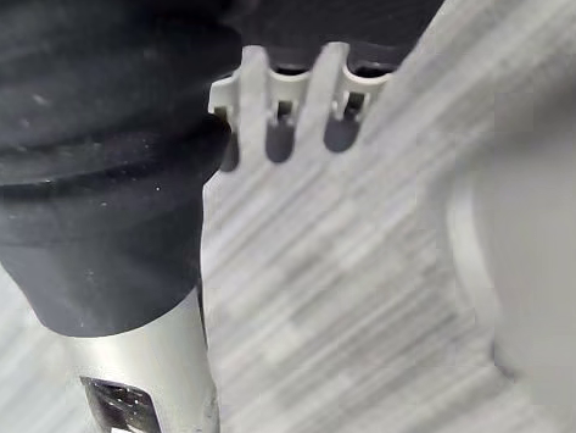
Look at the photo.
Roughly how far is point 381,140 from point 336,178 in the actual scene in inches? Just the number.
Answer: 3.2
Point 91,389 to point 363,394, how far in inches? Just the number.
Answer: 20.3
Camera distance of point 381,140 in inches? Just the number.
Answer: 20.9
Work out how far point 294,22 is from the camera's viewpoint. (in inches) Just the number.
Answer: 3.0
